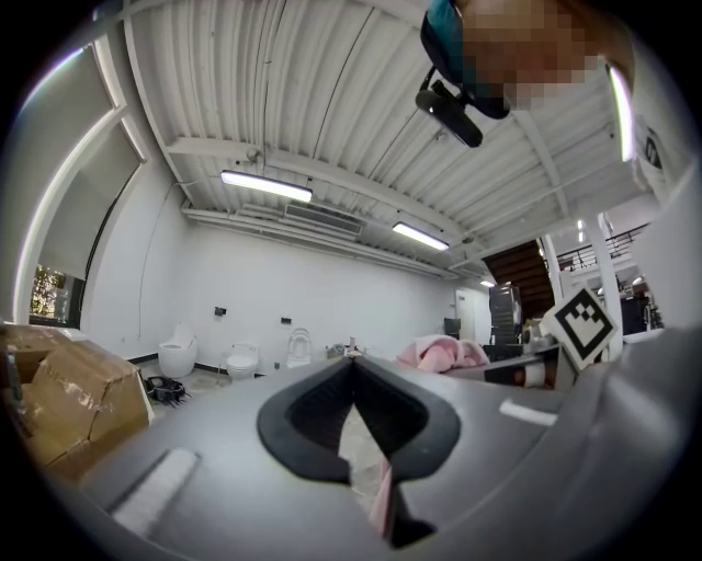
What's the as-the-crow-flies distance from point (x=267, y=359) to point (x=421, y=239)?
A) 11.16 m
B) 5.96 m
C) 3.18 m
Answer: C
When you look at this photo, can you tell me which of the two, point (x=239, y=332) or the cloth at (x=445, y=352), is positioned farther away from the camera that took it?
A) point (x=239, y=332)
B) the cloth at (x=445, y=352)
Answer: A
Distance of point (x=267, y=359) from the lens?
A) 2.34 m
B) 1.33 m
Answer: A
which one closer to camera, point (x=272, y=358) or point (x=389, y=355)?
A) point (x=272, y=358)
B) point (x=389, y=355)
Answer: A
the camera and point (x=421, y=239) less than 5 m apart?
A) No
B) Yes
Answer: B
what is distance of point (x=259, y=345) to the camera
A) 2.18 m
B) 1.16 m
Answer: A
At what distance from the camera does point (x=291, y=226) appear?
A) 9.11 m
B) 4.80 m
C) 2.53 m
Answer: C
